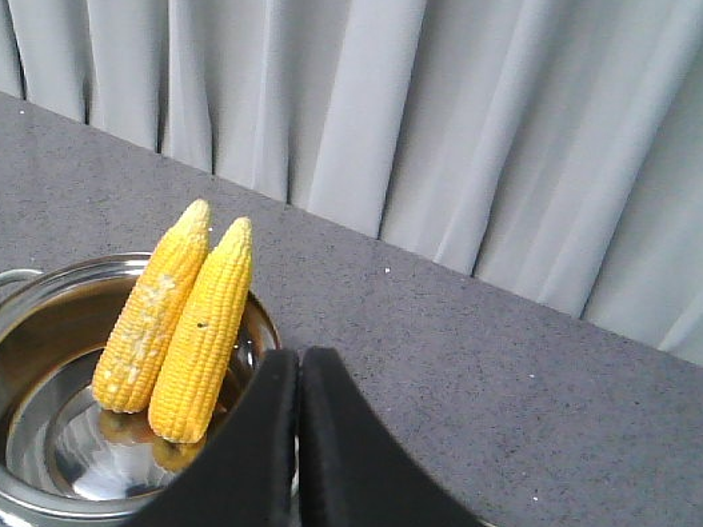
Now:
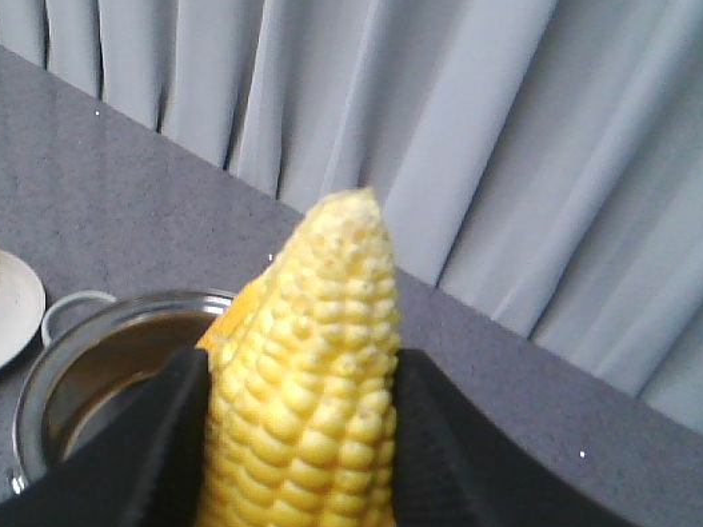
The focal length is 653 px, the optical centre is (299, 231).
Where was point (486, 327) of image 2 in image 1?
[429, 270]
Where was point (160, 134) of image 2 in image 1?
[89, 125]
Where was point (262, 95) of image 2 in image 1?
[181, 69]
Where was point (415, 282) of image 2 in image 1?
[357, 236]
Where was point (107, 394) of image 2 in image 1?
[47, 375]
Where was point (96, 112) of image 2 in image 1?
[21, 112]
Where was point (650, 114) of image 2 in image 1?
[549, 31]
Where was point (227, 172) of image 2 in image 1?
[161, 154]
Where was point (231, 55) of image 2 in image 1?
[146, 33]
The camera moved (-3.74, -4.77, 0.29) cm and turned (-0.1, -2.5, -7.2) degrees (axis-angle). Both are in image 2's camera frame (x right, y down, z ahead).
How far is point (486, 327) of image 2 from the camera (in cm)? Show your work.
In image 1: (429, 270)
Lens distortion: small
Corrected for the turn = (429, 270) rotated by (0.1, 2.5, 7.2) degrees = (453, 287)
Shift in y = 287 - 327 = -40 px
Pixels from centre = 287 - 231 = 56 px
Depth = (focal length · move down - pixels from centre · move ahead) / shift = (653 · (-4.77) - 56 · 0.29) / (-40) = (-3114.81 - 16.24) / (-40) = -3131.05 / (-40) = 78.3 cm
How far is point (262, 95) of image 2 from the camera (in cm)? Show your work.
In image 1: (181, 69)
Lens distortion: small
Corrected for the turn = (181, 69) rotated by (0.1, 2.5, 7.2) degrees = (231, 57)
Shift in y = 57 - 95 = -38 px
Pixels from centre = 57 - 231 = -174 px
Depth = (focal length · move down - pixels from centre · move ahead) / shift = (653 · (-4.77) - (-174) · 0.29) / (-38) = (-3114.81 - (-50.46)) / (-38) = -3064.35 / (-38) = 80.6 cm
